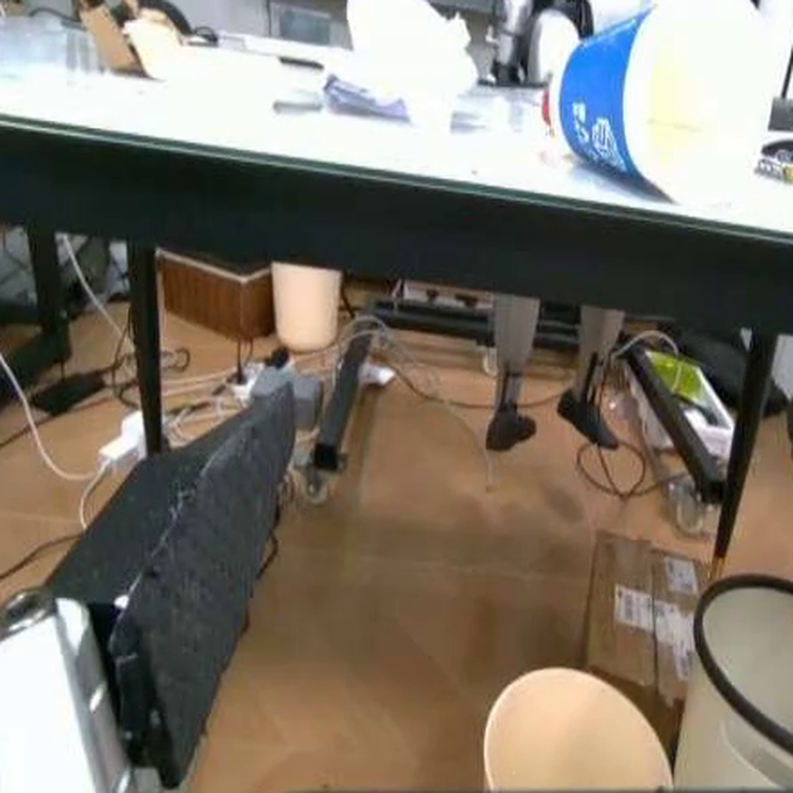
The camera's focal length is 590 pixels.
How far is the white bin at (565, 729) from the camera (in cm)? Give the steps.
True size ≈ 21.1 cm
Edge pixels: (486, 729), (651, 729)
Size in the image = 651 - 486 = 165 px
Depth = focal length × true size / size in the image = 590 × 21.1 / 165 = 75.4 cm
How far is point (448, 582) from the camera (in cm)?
129.2
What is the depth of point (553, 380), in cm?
212.8
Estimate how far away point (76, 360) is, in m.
1.795
